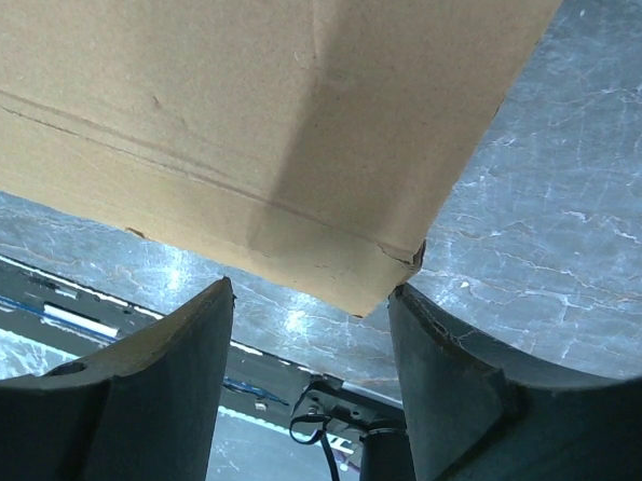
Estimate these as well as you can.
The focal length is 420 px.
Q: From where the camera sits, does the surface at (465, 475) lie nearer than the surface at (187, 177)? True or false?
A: true
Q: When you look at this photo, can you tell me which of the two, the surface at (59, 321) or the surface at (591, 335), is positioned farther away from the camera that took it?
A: the surface at (59, 321)
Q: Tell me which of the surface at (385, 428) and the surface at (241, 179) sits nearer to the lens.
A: the surface at (241, 179)
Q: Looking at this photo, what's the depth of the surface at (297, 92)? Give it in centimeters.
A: around 10.8 cm
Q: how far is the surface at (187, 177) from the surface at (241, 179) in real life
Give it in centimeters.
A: around 1.7 cm
